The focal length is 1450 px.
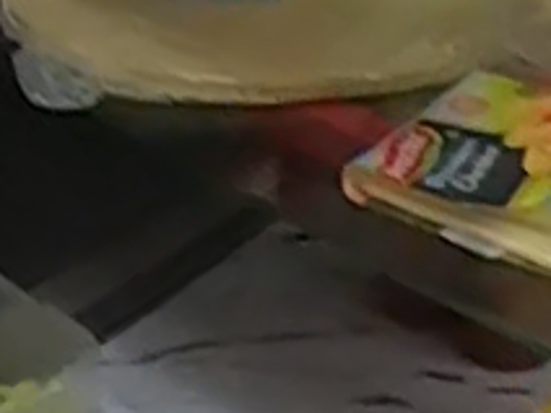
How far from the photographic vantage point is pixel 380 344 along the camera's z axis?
34.77 inches

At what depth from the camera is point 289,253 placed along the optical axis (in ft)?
3.157

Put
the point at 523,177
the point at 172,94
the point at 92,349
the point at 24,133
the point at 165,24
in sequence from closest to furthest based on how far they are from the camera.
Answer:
the point at 523,177
the point at 172,94
the point at 165,24
the point at 92,349
the point at 24,133

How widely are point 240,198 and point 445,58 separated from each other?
381 mm

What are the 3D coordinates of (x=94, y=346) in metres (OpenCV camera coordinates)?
(-0.108, 0.084, 0.875)

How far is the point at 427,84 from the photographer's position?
60.0 cm

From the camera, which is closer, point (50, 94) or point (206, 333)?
point (50, 94)

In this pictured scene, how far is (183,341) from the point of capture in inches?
35.02

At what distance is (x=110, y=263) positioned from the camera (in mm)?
940

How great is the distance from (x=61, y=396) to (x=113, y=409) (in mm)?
40

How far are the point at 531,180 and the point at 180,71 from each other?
16.9 centimetres

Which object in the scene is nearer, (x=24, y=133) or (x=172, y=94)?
(x=172, y=94)

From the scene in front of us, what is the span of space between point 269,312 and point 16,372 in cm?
15.6

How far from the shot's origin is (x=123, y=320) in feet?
3.090

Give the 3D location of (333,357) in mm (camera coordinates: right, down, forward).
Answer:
(35, 91, 872)

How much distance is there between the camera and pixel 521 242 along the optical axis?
51.3 centimetres

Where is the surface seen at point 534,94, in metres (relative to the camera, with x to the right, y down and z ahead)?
(0.102, -0.044, 0.568)

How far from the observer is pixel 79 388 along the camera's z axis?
0.828 m

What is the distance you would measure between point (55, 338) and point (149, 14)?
0.906 feet

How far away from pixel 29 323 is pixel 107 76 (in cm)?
30.5

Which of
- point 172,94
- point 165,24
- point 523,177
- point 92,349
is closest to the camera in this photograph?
point 523,177

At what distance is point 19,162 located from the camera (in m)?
1.187

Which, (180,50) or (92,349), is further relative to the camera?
(92,349)
